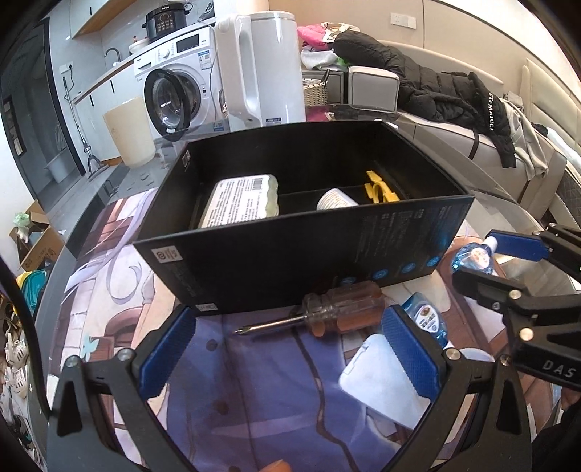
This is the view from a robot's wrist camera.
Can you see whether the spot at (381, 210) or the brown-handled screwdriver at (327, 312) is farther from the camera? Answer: I think the brown-handled screwdriver at (327, 312).
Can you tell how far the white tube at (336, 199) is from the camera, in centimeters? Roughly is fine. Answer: The white tube at (336, 199) sits about 17 cm away.
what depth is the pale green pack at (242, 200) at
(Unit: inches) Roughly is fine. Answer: Around 6 in.
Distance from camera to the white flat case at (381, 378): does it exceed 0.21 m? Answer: No.
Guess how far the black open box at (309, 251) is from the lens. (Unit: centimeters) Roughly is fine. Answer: Approximately 10 cm.
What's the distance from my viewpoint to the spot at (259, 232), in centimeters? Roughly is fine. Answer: Its depth is about 9 cm.
